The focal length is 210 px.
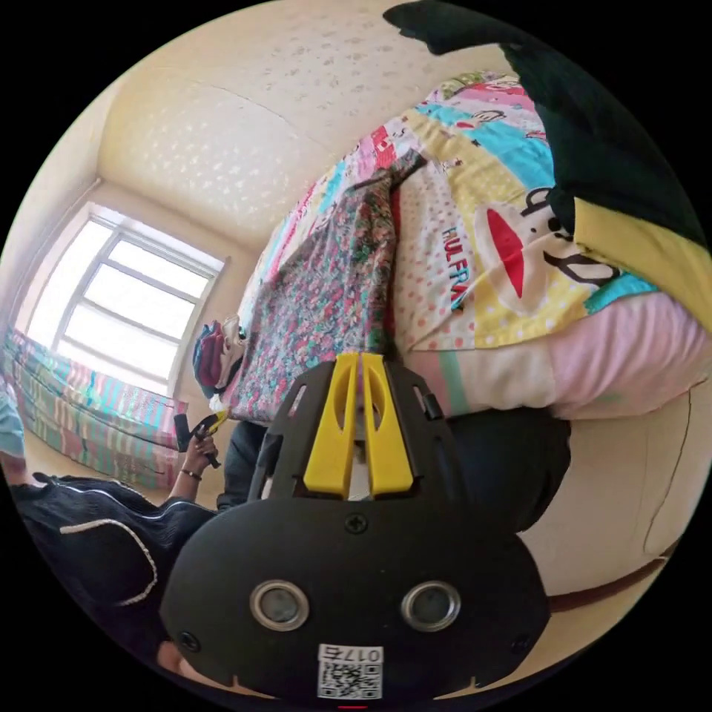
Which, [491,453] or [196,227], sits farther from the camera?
[196,227]

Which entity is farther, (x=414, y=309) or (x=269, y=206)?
(x=269, y=206)

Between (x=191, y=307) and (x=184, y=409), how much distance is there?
3.387 ft

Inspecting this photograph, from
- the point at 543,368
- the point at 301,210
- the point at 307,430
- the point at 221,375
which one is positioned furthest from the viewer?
the point at 301,210

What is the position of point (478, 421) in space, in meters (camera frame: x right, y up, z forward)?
(0.131, -0.061, 0.197)

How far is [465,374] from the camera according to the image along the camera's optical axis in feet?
0.63

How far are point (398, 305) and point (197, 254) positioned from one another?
2365 mm

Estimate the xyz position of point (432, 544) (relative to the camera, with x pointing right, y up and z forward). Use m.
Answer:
(0.019, -0.045, 0.039)

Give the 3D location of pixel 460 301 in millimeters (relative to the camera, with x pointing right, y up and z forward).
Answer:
(107, 64, 191)

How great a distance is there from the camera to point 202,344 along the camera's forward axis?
2.494 ft

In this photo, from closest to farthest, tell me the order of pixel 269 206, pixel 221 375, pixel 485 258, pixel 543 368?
pixel 543 368 → pixel 485 258 → pixel 221 375 → pixel 269 206

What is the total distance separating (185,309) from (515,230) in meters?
2.38

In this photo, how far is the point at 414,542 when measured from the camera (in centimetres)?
4.0

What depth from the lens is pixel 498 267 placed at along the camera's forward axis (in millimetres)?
165

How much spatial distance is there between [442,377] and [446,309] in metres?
0.07

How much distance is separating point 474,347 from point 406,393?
13.3 cm

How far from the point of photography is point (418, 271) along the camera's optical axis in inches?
9.99

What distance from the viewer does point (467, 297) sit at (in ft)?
0.63

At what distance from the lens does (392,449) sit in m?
0.07

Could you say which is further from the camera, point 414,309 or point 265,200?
point 265,200

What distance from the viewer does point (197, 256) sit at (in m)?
1.60

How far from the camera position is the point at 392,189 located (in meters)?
0.40
